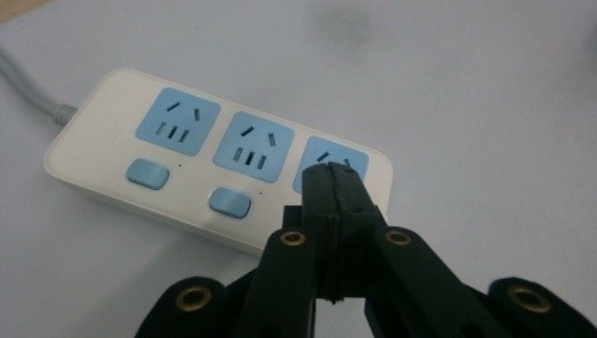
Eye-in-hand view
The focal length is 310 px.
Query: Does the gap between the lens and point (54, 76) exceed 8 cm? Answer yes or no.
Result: yes
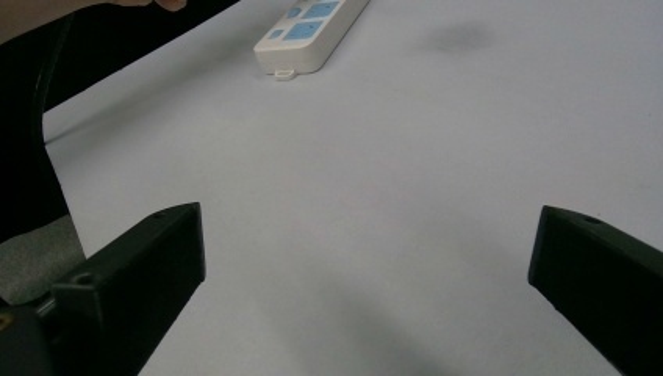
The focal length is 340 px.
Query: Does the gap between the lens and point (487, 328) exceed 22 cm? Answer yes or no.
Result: no
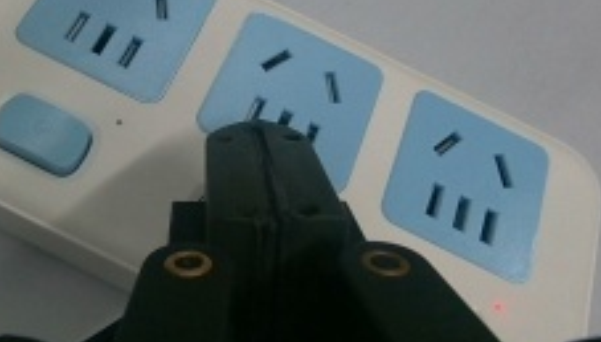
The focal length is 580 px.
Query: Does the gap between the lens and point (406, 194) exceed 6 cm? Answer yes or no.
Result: yes
